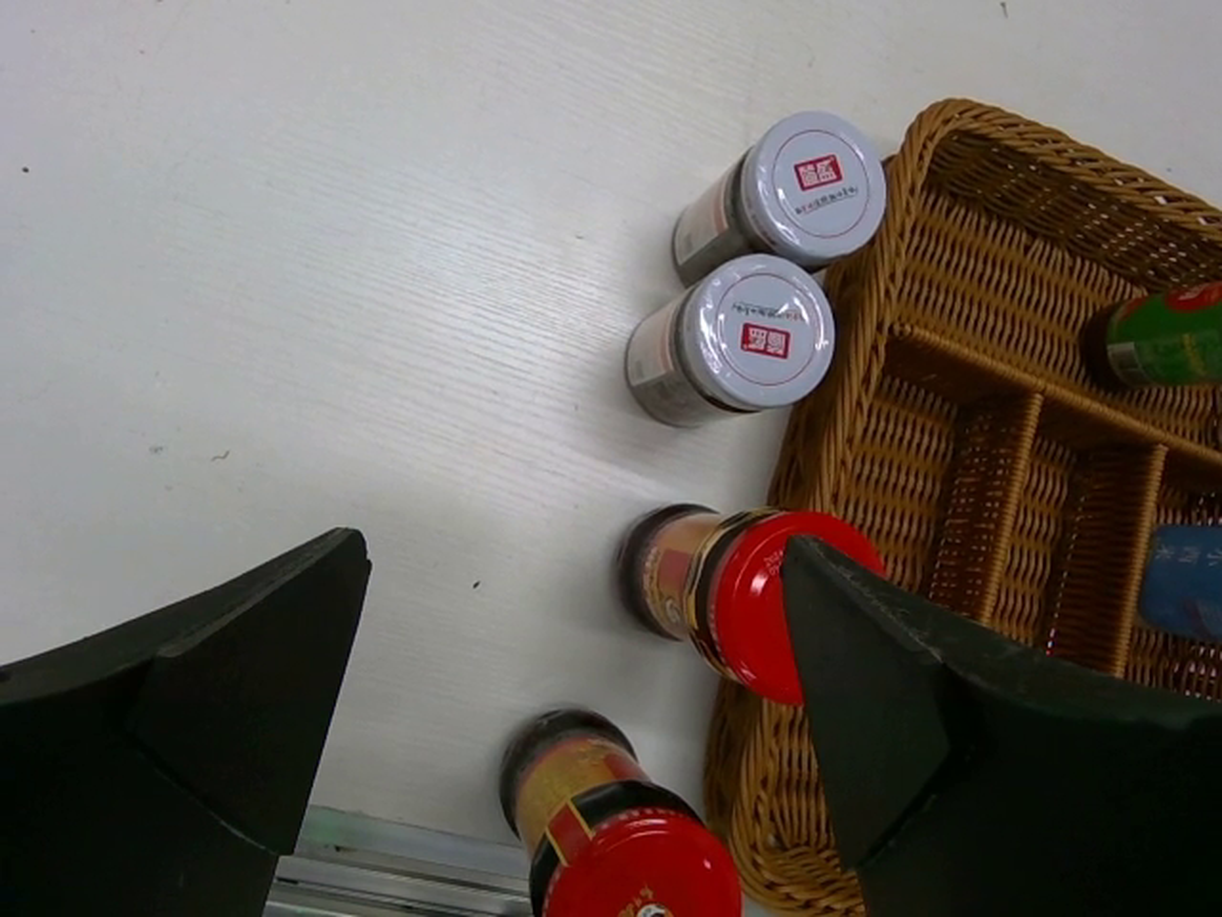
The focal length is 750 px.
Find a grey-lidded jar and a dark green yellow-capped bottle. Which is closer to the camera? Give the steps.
Grey-lidded jar: pixel (804, 199), depth ≈ 30.1 cm
Dark green yellow-capped bottle: pixel (1159, 339), depth ≈ 39.5 cm
Comparison: 30.1 < 39.5
Closer: grey-lidded jar
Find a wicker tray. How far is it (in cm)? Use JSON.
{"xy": [1007, 486], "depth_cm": 36.8}
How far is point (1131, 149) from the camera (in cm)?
46.6
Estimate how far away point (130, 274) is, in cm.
32.4
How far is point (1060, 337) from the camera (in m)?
0.439
